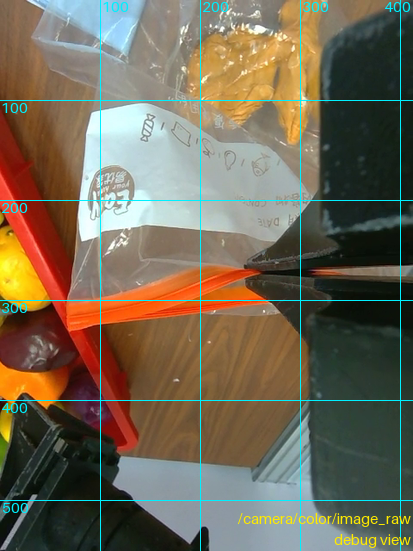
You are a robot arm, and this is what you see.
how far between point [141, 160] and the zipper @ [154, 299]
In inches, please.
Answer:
about 4.2 inches
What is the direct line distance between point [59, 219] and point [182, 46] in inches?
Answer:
about 7.7 inches
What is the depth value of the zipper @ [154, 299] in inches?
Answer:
about 5.2 inches
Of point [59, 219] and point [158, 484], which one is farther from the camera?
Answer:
point [158, 484]
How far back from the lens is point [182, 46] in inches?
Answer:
about 10.1 inches
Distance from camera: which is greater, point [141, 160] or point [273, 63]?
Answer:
point [273, 63]
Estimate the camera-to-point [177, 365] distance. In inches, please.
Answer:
about 18.6 inches
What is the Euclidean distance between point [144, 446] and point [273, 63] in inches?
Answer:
about 23.2 inches
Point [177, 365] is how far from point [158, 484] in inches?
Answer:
about 11.0 inches
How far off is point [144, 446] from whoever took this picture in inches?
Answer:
about 22.9 inches
